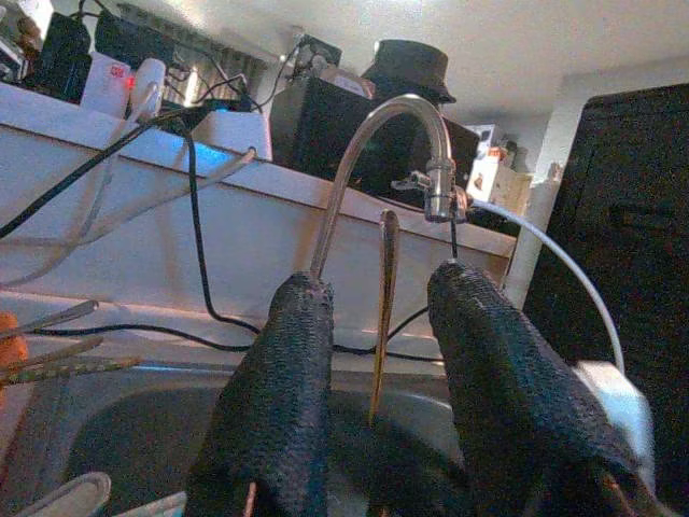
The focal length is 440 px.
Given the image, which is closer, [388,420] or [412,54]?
[388,420]

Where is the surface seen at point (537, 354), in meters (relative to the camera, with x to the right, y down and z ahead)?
(0.029, 0.014, 0.066)

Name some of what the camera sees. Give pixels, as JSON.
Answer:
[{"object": "utensil", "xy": [383, 301]}]

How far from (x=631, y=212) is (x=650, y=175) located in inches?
1.82

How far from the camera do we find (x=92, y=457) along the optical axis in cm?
32.2

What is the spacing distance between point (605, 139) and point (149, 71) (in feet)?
1.773

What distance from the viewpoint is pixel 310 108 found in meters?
0.614

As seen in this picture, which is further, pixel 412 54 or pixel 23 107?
pixel 412 54

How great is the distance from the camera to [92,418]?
0.336 m

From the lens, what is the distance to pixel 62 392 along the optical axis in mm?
352

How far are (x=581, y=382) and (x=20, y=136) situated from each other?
0.473m

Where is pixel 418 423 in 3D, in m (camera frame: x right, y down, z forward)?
(0.091, 0.209, 0.561)

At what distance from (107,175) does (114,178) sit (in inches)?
0.74

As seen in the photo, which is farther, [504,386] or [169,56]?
[169,56]

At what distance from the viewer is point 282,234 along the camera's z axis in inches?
21.00

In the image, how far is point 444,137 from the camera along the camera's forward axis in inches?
14.90

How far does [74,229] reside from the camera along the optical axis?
41.8 centimetres

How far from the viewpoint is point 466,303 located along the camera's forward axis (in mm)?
81
